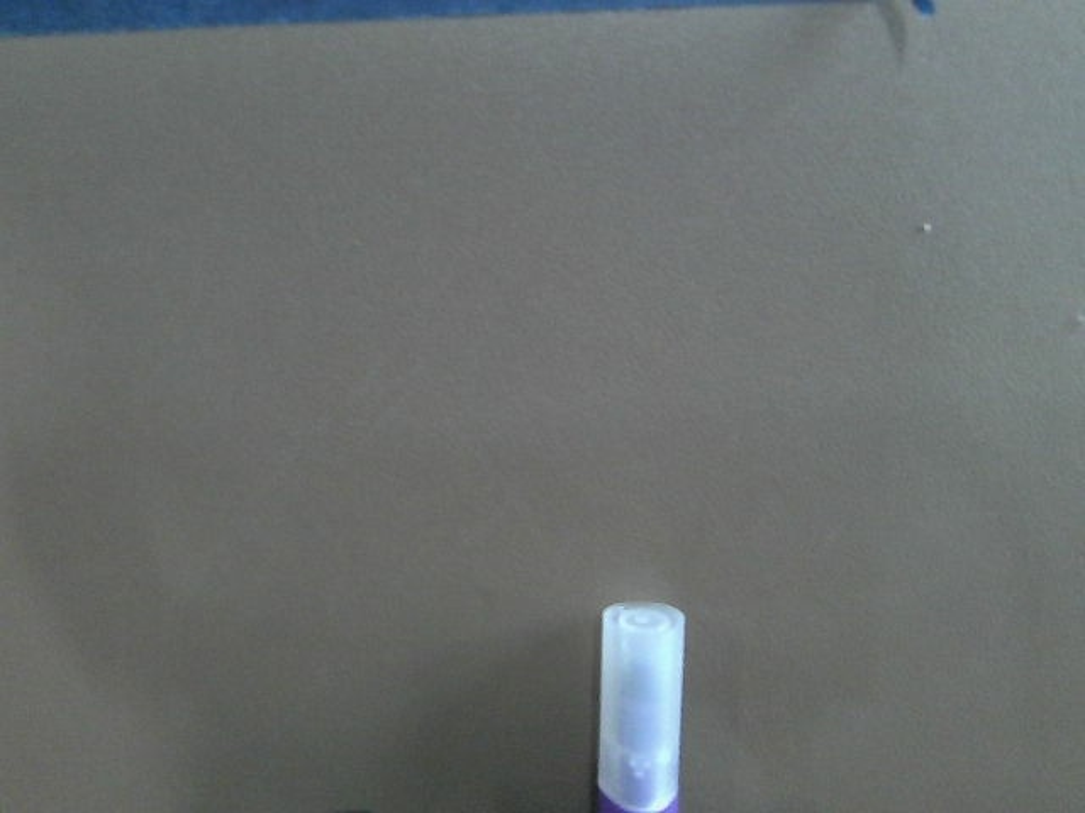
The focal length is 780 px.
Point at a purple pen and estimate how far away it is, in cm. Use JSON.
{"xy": [641, 634], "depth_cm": 14.6}
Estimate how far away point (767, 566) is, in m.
0.157
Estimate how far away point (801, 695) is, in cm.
16.0
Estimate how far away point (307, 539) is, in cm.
15.4
